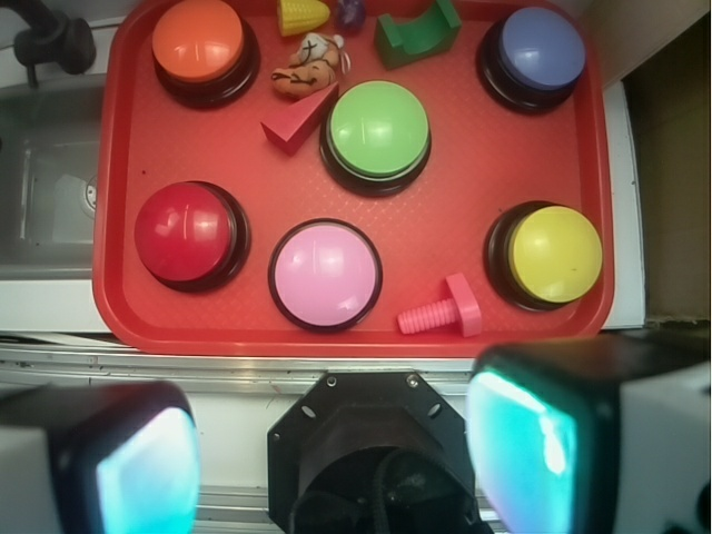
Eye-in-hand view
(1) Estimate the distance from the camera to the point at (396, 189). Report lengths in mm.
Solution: 278 millimeters.
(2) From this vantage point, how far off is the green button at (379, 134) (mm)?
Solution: 255 millimeters.
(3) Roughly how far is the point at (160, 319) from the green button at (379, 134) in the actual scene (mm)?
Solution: 214 millimeters.
